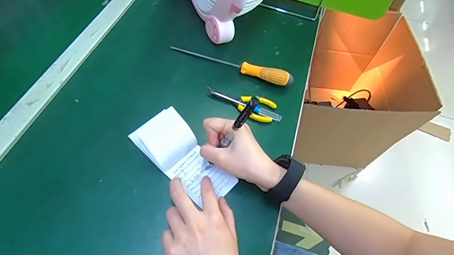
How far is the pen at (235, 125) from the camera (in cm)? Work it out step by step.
Edge pixels: (257, 97), (221, 148)
Physical span across the line of sight ≈ 8.4 cm
Span in the image = √((257 - 221)² + (148 - 97)²) = 62 px
Focal length ≈ 280 px
Distance = focal length · physical span / span in the image = 280 · 8.4 / 62 = 37.9 cm
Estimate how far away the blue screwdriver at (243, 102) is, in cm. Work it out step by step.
Edge pixels: (209, 91), (276, 105)
Physical span across the line of sight ≈ 11.9 cm
Span in the image = √((276 - 209)² + (105 - 91)²) = 68 px
Distance = focal length · physical span / span in the image = 280 · 11.9 / 68 = 49.0 cm
